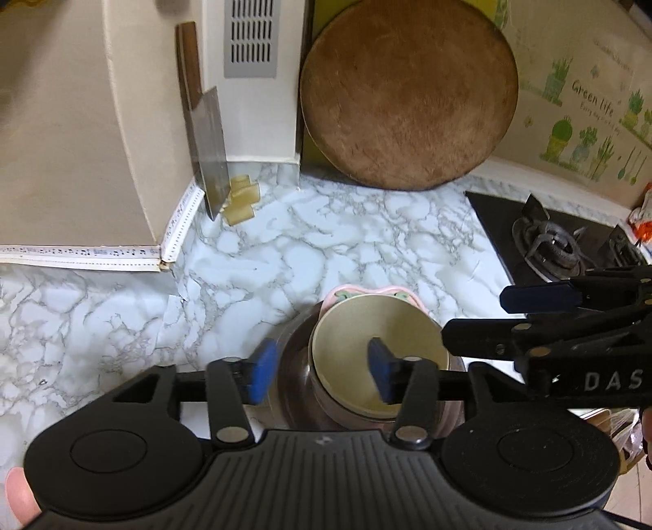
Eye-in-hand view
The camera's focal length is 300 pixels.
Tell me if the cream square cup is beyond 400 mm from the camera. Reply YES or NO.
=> Not visible
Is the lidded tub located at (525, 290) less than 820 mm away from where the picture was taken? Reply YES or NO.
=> Can't see any lidded tub
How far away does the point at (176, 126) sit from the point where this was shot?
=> About 315 mm
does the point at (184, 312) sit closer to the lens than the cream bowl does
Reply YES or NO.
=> NO
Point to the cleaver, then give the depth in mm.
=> (208, 150), 393 mm
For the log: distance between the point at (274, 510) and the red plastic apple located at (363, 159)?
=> Red plastic apple not found
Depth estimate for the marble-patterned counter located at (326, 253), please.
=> About 431 mm
